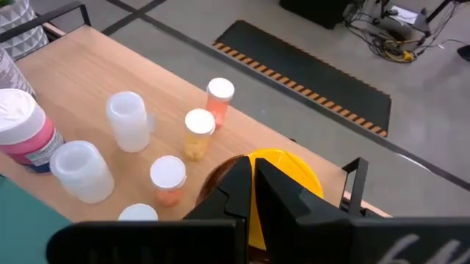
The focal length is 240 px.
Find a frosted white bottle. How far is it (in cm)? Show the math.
Pixel: (126, 113)
Edges: (112, 126), (146, 117)
Span in pixels = √((146 − 112)² + (126 − 117)²) = 35 px
Real span ≈ 3.0 cm
Depth = focal length × real span ÷ span in pixels = 240 × 3.0 ÷ 35 = 20.6 cm
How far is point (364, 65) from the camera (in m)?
2.140
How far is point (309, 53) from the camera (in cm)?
204.9
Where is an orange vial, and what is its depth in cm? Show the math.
Pixel: (221, 89)
Edges: (207, 98), (228, 106)
Span in pixels = √((228 − 207)² + (106 − 98)²) = 22 px
Real span ≈ 2.2 cm
Depth = focal length × real span ÷ span in pixels = 240 × 2.2 ÷ 22 = 24.0 cm
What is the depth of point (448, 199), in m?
1.559
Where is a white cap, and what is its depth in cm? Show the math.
Pixel: (169, 168)
Edges: (150, 174), (185, 171)
Span in pixels = √((185 − 150)² + (174 − 171)²) = 35 px
Real span ≈ 2.5 cm
Depth = focal length × real span ÷ span in pixels = 240 × 2.5 ÷ 35 = 17.1 cm
